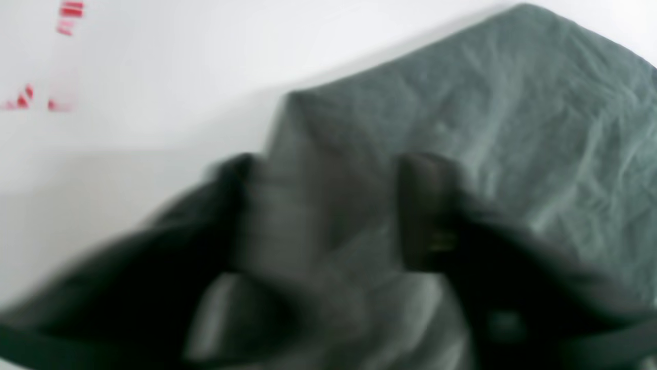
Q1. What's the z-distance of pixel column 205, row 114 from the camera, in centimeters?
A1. about 11.5 centimeters

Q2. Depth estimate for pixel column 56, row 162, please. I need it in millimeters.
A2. about 104 millimeters

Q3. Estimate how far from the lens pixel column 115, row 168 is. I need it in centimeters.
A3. about 10.7 centimeters

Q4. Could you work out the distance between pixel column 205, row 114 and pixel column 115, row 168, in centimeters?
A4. about 4.0 centimeters

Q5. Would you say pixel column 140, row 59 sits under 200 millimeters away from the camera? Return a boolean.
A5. true

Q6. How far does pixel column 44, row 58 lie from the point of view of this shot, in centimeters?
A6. about 10.4 centimeters

